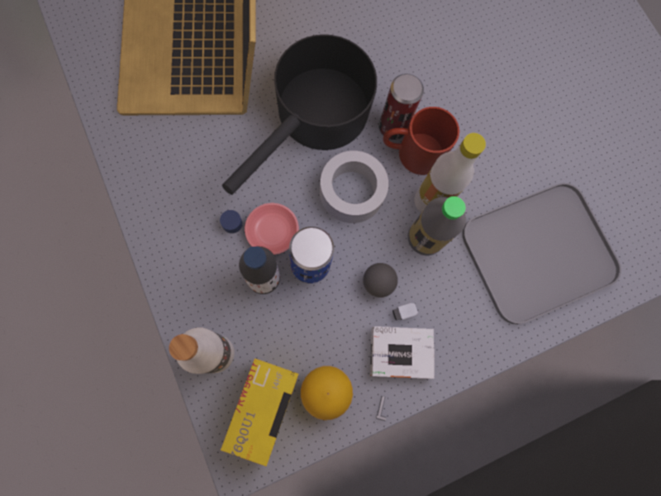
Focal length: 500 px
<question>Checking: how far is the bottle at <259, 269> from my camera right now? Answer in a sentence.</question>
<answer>That's 70.1 cm.</answer>
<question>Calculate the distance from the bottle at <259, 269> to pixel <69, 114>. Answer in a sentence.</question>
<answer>The distance is about 118.7 cm.</answer>
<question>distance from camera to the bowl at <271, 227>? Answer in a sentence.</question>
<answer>The depth is 85.7 cm.</answer>
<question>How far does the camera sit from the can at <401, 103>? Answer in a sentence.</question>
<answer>It's 78.9 cm away.</answer>
